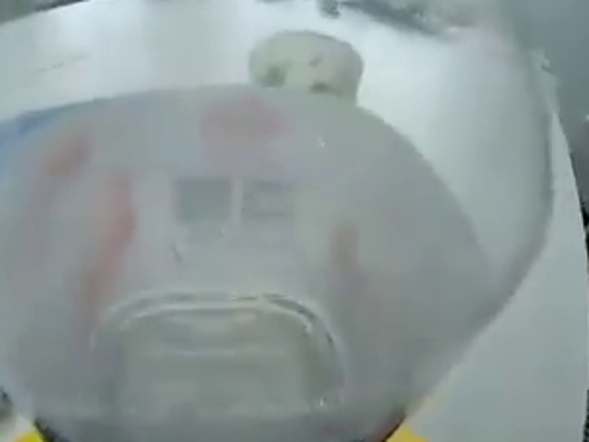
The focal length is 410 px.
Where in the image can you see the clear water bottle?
(226, 197)

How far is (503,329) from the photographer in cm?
18.4

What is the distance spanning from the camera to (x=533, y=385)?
15.8 cm

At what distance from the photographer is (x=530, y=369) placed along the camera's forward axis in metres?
0.166

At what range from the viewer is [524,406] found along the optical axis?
0.149 meters

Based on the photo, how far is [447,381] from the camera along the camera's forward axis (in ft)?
0.513

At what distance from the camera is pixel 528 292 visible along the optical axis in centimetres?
20.9
